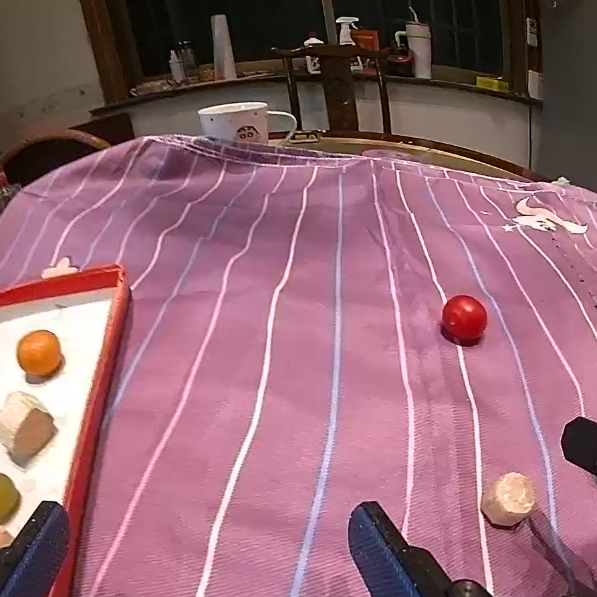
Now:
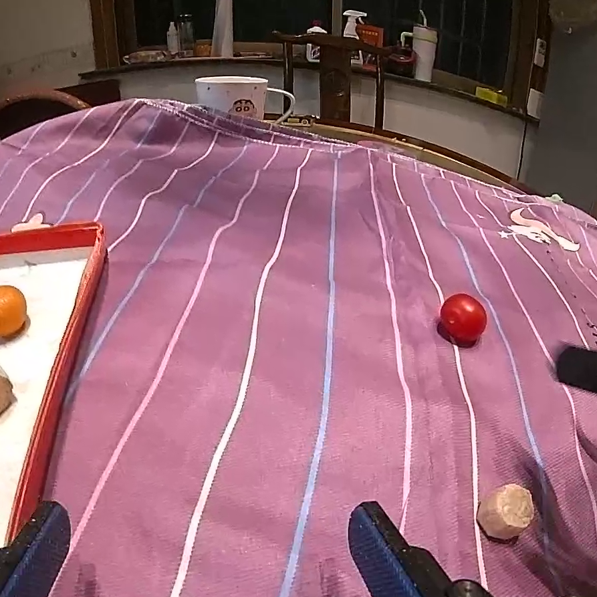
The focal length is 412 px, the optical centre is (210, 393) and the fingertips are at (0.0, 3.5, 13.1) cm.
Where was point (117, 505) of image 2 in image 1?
[149, 518]
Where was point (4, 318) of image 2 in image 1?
[41, 360]
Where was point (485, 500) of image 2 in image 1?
[487, 489]
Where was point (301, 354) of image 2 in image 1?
[311, 369]
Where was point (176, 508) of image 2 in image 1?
[200, 516]
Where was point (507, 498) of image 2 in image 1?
[507, 486]
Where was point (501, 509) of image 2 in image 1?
[501, 498]
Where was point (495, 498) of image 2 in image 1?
[495, 487]
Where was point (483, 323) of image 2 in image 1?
[484, 321]
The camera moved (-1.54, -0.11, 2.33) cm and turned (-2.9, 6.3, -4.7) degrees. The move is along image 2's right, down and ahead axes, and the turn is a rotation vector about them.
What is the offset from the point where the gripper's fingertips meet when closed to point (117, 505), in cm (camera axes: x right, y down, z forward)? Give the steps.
Match in image 1: (149, 518)
Lens distortion: small
With the camera's turn undone = (149, 518) rotated by (2.9, -6.3, 4.7) degrees = (94, 491)
Parallax in x = 94 - 117 = -23 px
Pixels from centre = 94 - 210 = -116 px
Depth = (focal length × move right - pixels from centre × move ahead) / parallax = (412 × (-1.54) - (-116) × 2.33) / (-23) = (-634.48 - (-270.28)) / (-23) = -364.2 / (-23) = 15.8 cm
Right of the camera ≈ -3.7 cm
Down from the camera ≈ 4.5 cm
Offset = (right, down, depth) - fingertips = (-3.7, 4.5, 15.8) - (0.0, 3.5, 13.1) = (-3.7, 1.0, 2.7) cm
Would closing now pinch that exact spot? no
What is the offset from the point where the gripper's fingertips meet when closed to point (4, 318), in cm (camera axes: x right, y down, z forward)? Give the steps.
Match in image 1: (41, 360)
Lens distortion: too large to triangulate
Estimated depth ≈ 22.8 cm
Right of the camera ≈ -12.7 cm
Down from the camera ≈ -4.6 cm
Offset = (right, down, depth) - fingertips = (-12.7, -4.6, 22.8) - (0.0, 3.5, 13.1) = (-12.7, -8.1, 9.7) cm
Would closing now pinch that exact spot? no
